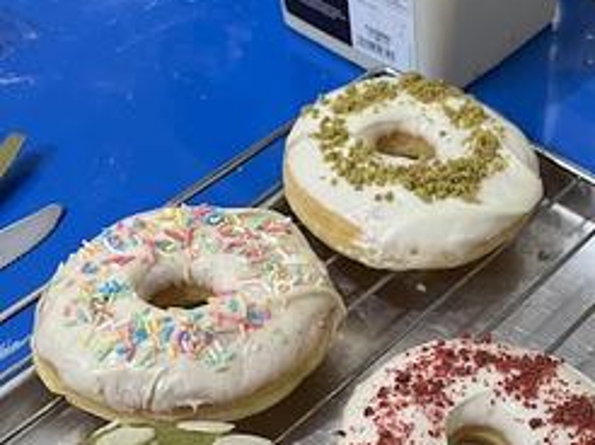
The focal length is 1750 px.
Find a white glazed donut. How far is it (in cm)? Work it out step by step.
Position in the image: (172, 342)
Edge pixels: (35, 339), (334, 291)
Span in the image = sqrt((334 - 35)^2 + (339 - 291)^2) = 303 px
Actual span: about 8.5 cm
Depth = focal length * actual span / span in the image = 1750 * 8.5 / 303 = 49.1 cm
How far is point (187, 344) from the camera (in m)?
0.480
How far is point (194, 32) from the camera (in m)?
0.623
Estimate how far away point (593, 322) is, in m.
0.539
